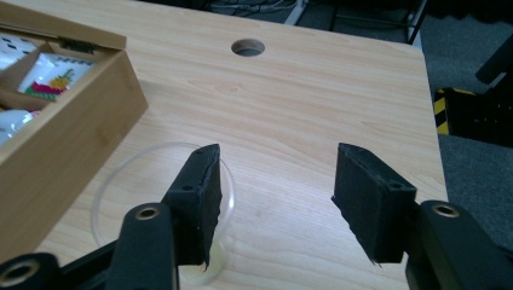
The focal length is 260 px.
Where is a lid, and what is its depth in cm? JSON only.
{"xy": [23, 19], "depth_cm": 16.2}
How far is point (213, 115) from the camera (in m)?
0.301
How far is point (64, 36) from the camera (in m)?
0.194
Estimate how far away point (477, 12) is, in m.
1.797
